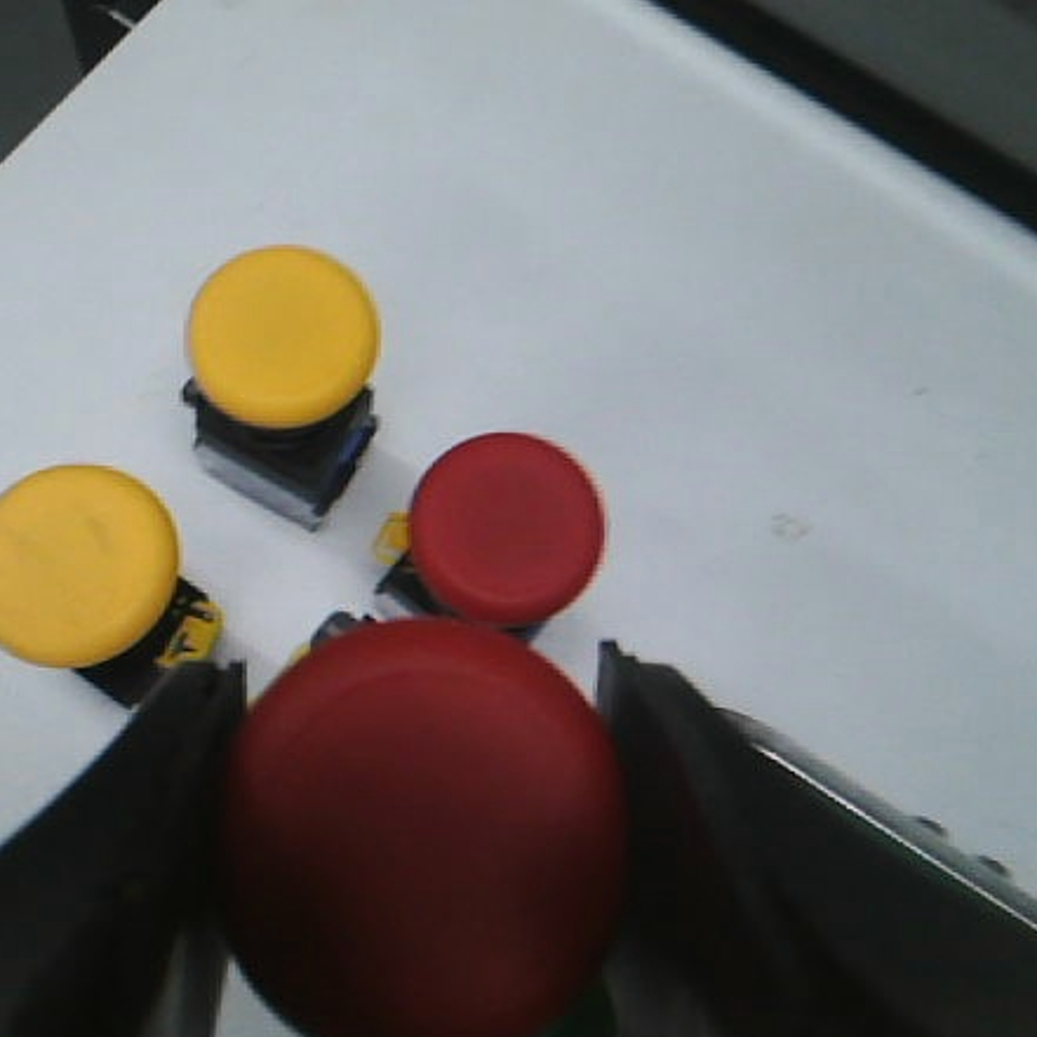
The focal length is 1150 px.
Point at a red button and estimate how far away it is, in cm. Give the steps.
Pixel: (426, 840)
Opposite edges: (219, 846), (624, 846)
Size in the image = 624 - 219 = 405 px
Real size ~ 3.7 cm
Distance from the camera = focal length * real size / size in the image = 1150 * 3.7 / 405 = 10.5 cm
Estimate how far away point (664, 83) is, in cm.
34.8
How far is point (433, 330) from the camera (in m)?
0.317
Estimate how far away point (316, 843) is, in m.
0.102
